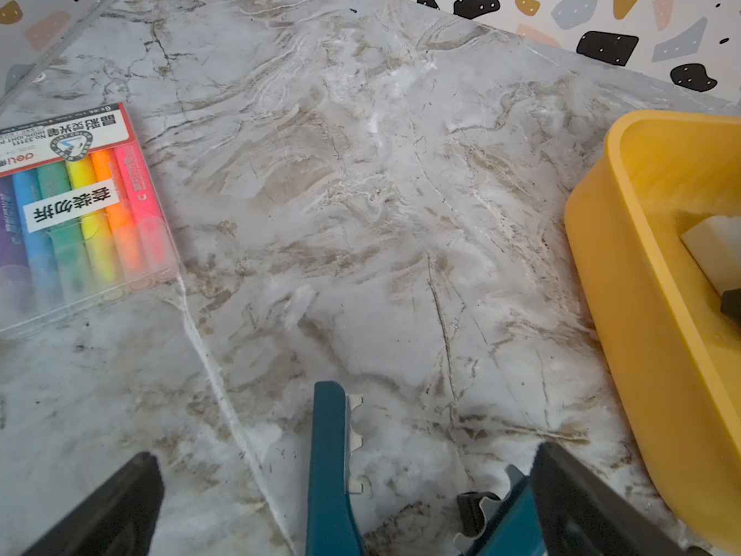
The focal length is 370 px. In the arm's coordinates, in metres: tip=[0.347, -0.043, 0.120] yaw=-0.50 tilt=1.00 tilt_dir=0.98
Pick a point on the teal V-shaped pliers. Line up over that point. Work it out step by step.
Teal V-shaped pliers: pixel (329, 464)
Going straight down, the gripper lands at: (313, 476)
Error right in the picture ≈ 0.007 m
Error up in the picture ≈ 0.005 m
Picture right, in the arm's axes = (cos(yaw), sin(yaw)) = (cos(-0.50), sin(-0.50)) = (0.878, -0.479)
Picture up, in the arm's axes = (-sin(yaw), cos(yaw)) = (0.479, 0.878)
Move = error right × picture right + error up × picture up = 0.007 × (0.878, -0.479) + 0.005 × (0.479, 0.878) = (0.009, 0.001) m
New position = tip + move = (0.347, -0.043) + (0.009, 0.001) = (0.356, -0.042) m
Length of the move = √(0.009² + 0.001²) = 0.009 m
Already lined up (within 0.02 m)? 0.009 < 0.02, so yes
